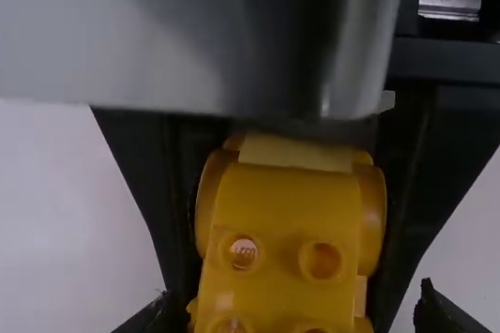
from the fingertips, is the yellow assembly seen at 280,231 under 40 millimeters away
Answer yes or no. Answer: yes
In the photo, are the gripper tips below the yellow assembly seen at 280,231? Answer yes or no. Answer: yes
